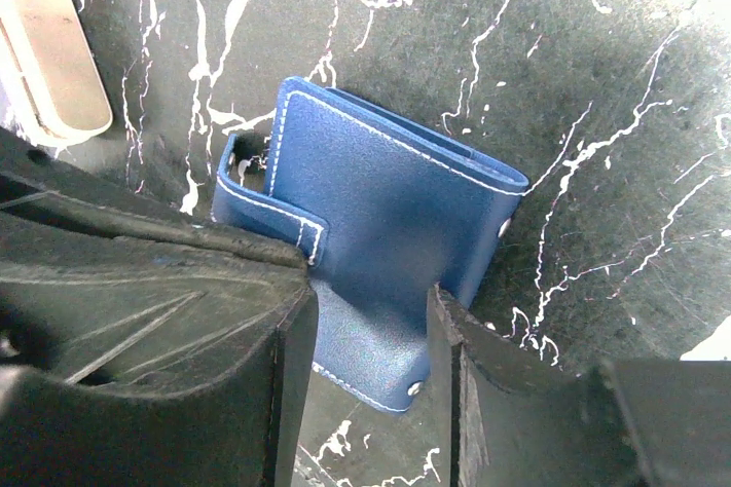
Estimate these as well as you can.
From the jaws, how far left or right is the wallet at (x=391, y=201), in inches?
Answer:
0.3 in right
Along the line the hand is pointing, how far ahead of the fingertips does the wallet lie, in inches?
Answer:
About 0.5 in
